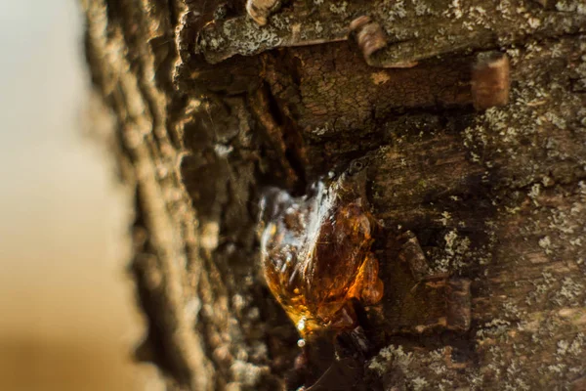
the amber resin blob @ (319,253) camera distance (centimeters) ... 17
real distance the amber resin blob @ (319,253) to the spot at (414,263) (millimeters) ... 20
